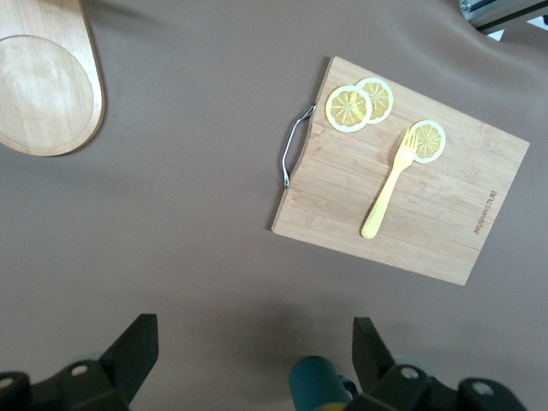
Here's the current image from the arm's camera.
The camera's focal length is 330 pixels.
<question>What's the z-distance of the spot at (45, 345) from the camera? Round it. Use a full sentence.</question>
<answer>Looking through the camera, the spot at (45, 345) is about 44 cm away.</answer>
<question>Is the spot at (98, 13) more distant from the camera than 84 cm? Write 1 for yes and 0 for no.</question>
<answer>0</answer>
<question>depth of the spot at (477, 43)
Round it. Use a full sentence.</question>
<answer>The camera is separated from the spot at (477, 43) by 44 cm.</answer>
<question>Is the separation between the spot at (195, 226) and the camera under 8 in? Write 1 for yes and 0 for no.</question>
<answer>0</answer>
